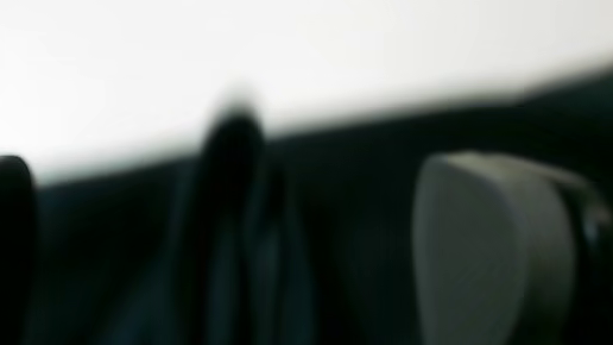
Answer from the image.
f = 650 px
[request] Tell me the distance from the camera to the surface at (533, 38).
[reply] Roughly 28.3 cm
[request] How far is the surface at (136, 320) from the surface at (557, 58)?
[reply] Roughly 20.6 cm
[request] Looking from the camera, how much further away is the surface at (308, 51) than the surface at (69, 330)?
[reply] Roughly 9.9 cm
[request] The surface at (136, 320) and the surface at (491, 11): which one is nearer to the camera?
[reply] The surface at (136, 320)
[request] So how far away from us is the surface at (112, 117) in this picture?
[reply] Roughly 22.2 cm
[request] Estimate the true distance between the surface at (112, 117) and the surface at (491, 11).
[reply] Roughly 16.3 cm
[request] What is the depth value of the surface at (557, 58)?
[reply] Roughly 28.1 cm
